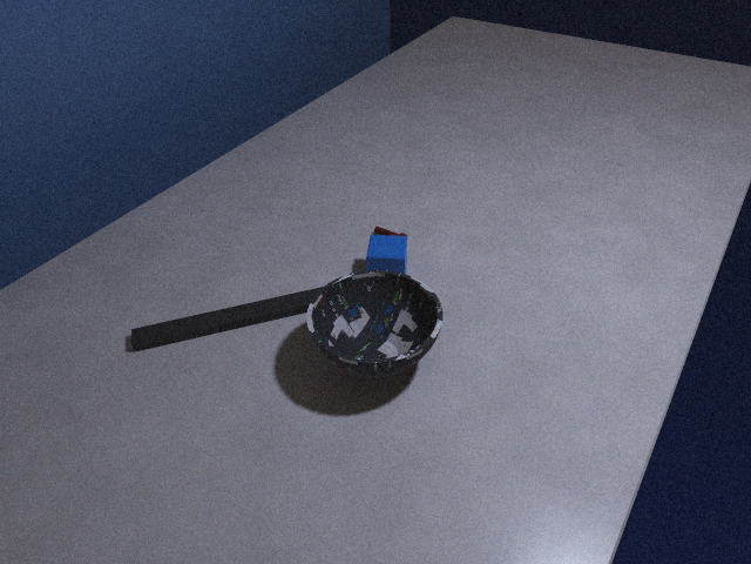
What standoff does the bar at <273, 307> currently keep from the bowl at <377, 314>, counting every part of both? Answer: 0.037 m
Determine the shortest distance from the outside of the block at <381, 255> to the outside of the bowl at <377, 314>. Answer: 0.044 m
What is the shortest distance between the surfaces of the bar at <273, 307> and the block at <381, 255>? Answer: 0.027 m
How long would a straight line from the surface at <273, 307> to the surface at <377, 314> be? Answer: 0.107 m
